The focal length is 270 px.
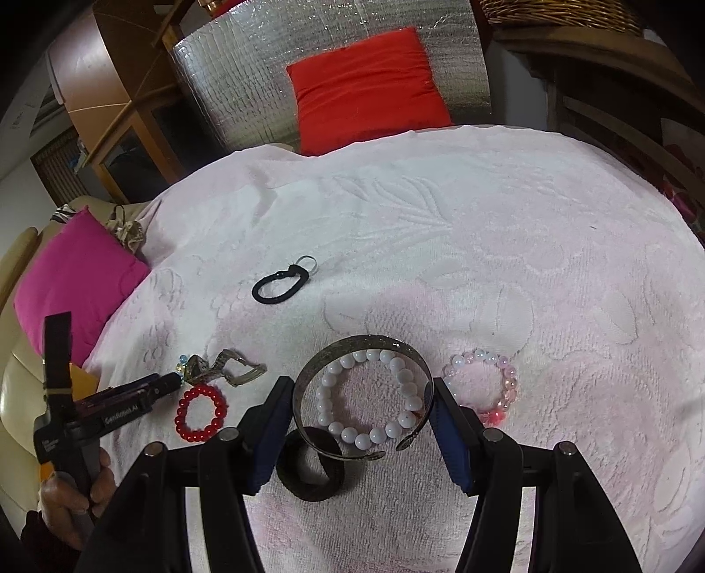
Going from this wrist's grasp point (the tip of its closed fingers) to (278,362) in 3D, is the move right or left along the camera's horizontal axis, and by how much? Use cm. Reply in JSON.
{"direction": "left", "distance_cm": 6.1}

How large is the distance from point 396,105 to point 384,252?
54.0cm

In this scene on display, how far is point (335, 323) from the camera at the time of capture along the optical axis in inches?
7.86

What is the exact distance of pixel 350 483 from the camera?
0.129m

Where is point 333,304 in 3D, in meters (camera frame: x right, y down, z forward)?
(-0.018, -0.004, 0.210)

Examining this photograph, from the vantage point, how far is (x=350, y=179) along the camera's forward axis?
35.5 cm

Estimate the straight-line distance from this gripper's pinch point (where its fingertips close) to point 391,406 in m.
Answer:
0.035

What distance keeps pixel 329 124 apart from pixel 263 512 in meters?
0.741

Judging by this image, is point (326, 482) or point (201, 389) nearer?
point (326, 482)

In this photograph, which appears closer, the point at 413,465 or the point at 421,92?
the point at 413,465

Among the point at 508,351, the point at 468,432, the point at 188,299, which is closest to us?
the point at 468,432

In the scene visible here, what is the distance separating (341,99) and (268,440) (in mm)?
745

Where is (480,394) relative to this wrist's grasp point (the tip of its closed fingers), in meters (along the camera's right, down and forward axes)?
(0.070, 0.012, 0.010)

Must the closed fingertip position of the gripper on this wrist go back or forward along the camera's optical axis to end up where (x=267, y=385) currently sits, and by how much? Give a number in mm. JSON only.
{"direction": "forward", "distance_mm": 58}

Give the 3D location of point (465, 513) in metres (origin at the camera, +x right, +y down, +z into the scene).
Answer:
(0.055, 0.104, 0.102)

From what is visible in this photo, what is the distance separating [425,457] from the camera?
128 mm

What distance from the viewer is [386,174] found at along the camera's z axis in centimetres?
33.3

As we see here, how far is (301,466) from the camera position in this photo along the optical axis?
142mm

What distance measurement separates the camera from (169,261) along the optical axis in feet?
1.467

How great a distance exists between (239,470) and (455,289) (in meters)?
0.171

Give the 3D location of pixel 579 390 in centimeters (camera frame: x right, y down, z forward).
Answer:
(13.4, 4.8, 11.7)

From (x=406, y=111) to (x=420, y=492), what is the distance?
2.331 feet

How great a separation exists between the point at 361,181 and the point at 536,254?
24.6 centimetres

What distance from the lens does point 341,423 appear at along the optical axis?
0.148 meters

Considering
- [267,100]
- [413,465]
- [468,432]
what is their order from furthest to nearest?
[267,100], [413,465], [468,432]

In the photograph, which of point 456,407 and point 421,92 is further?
point 421,92

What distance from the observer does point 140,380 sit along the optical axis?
0.218m
